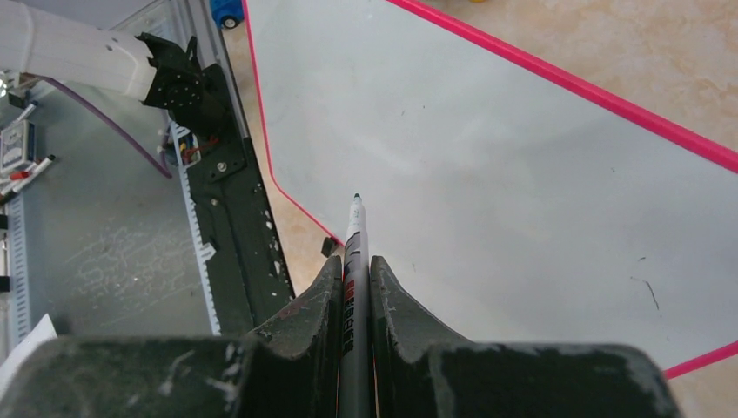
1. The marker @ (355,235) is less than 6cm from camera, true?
No
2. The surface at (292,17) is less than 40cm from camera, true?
Yes
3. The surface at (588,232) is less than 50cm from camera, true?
Yes
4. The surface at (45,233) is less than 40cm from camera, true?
No
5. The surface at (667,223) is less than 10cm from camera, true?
No
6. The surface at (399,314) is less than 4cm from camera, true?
No
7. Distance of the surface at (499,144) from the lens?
22.3cm
